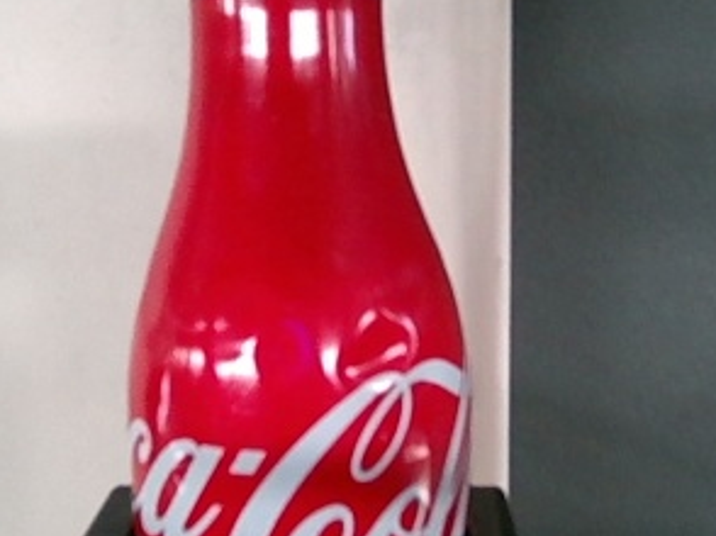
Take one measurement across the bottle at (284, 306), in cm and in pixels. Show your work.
True size ≈ 4.5 cm
Endpoints: (140, 306), (456, 306)
Size in pixels = 456 − 140 = 316 px
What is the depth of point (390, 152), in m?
0.132
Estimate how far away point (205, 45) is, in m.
0.129
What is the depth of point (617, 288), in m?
0.222
